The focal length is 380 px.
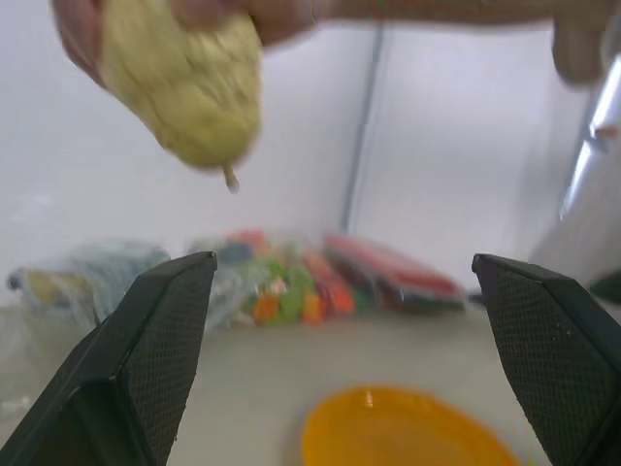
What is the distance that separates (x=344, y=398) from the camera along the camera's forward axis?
0.409 m

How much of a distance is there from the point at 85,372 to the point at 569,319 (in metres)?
0.081

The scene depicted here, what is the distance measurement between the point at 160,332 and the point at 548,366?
7.3cm

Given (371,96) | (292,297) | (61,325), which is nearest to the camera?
(61,325)

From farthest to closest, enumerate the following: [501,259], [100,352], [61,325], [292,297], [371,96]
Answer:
[371,96], [292,297], [61,325], [501,259], [100,352]

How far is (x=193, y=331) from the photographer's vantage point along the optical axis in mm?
85

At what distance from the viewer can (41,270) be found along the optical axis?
1.527 ft

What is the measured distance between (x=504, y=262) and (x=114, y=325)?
84 millimetres

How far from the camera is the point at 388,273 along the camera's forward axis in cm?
64.5

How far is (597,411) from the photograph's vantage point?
0.061 m

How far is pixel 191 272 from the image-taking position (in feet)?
0.283

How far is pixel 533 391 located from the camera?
3.04 inches

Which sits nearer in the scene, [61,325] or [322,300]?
[61,325]

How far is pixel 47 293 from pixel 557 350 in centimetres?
52.3

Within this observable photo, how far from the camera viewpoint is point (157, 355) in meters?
0.068

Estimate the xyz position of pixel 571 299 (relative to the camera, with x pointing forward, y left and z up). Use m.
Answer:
(0.072, -0.049, -0.012)

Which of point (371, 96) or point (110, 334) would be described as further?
point (371, 96)

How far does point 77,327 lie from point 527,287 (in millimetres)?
451

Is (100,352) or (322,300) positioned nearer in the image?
(100,352)

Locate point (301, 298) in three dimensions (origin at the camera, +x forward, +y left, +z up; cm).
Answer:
(59.0, 1.4, -9.8)

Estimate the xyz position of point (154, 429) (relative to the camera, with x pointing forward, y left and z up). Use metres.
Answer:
(0.066, 0.027, -0.034)

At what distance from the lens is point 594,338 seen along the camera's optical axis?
0.206 feet
